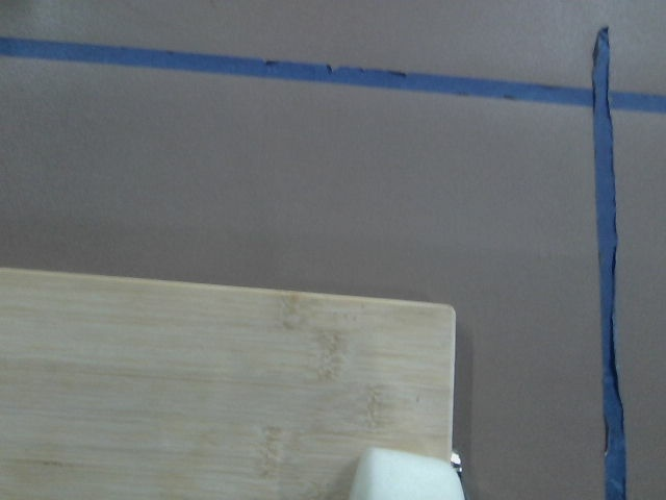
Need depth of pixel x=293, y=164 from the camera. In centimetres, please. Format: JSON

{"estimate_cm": 22.7}

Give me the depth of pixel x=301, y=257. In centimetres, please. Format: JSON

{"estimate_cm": 21.8}

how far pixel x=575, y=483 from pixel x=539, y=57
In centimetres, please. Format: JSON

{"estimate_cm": 20.0}

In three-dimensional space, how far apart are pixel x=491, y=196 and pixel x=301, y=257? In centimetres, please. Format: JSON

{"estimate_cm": 9.4}

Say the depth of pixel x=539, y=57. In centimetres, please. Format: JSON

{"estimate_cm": 24.3}

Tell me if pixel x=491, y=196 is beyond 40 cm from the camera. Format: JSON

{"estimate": false}

